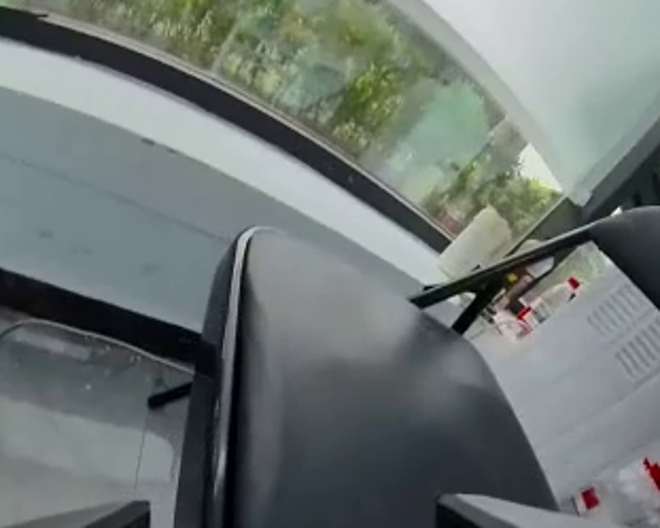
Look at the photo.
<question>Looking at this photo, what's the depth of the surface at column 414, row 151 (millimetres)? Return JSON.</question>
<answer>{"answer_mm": 882}</answer>
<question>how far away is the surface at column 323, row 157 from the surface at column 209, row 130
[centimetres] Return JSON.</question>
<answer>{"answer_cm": 26.1}</answer>
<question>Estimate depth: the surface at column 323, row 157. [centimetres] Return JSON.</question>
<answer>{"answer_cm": 69.3}</answer>
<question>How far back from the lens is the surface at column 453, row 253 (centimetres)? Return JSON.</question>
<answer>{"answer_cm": 77.0}</answer>
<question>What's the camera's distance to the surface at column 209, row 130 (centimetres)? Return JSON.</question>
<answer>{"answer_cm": 50.3}</answer>
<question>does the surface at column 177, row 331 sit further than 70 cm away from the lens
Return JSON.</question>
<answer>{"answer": false}</answer>
